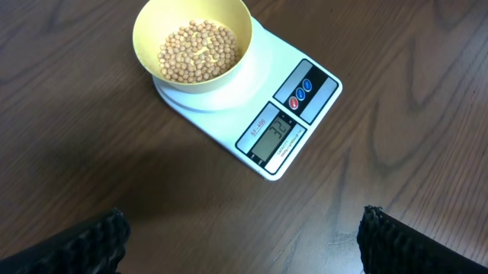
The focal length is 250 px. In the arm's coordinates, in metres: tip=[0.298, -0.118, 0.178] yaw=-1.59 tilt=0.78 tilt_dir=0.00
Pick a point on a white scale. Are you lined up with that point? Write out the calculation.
White scale: at (260, 115)
Where the gripper would land, going straight down: (247, 221)
Gap right in the picture ~ 0.015 m
Gap up in the picture ~ 0.114 m
Picture right, in the arm's axes = (cos(yaw), sin(yaw)) = (cos(-1.59), sin(-1.59)) = (-0.019, -1.000)
Picture up, in the arm's axes = (-sin(yaw), cos(yaw)) = (1.000, -0.019)
Move = gap right * picture right + gap up * picture up = 0.015 * (-0.019, -1.000) + 0.114 * (1.000, -0.019) = (0.114, -0.017) m
Target = tip + move = (0.298, -0.118) + (0.114, -0.017) = (0.412, -0.135) m
Length of the move = sqrt(0.114**2 + (-0.017)**2) = 0.115 m
Lined up (within 0.02 m)? 0.115 >= 0.02, so no
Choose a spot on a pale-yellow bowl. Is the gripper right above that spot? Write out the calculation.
Pale-yellow bowl: at (165, 14)
Where the gripper would land, going straight down: (247, 221)
Gap right in the picture ~ -0.090 m
Gap up in the picture ~ 0.213 m
Picture right, in the arm's axes = (cos(yaw), sin(yaw)) = (cos(-1.59), sin(-1.59)) = (-0.019, -1.000)
Picture up, in the arm's axes = (-sin(yaw), cos(yaw)) = (1.000, -0.019)
Move = gap right * picture right + gap up * picture up = -0.090 * (-0.019, -1.000) + 0.213 * (1.000, -0.019) = (0.215, 0.086) m
Target = tip + move = (0.298, -0.118) + (0.215, 0.086) = (0.513, -0.032) m
Length of the move = sqrt(0.215**2 + 0.086**2) = 0.232 m
Lined up (within 0.02 m)? 0.232 >= 0.02, so no
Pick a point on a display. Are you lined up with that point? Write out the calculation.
Display: at (278, 129)
Where the gripper would land, going straight down: (247, 221)
Gap right in the picture ~ 0.035 m
Gap up in the picture ~ 0.099 m
Picture right, in the arm's axes = (cos(yaw), sin(yaw)) = (cos(-1.59), sin(-1.59)) = (-0.019, -1.000)
Picture up, in the arm's axes = (-sin(yaw), cos(yaw)) = (1.000, -0.019)
Move = gap right * picture right + gap up * picture up = 0.035 * (-0.019, -1.000) + 0.099 * (1.000, -0.019) = (0.098, -0.037) m
Target = tip + move = (0.298, -0.118) + (0.098, -0.037) = (0.396, -0.155) m
Length of the move = sqrt(0.098**2 + (-0.037)**2) = 0.105 m
Lined up (within 0.02 m)? 0.105 >= 0.02, so no
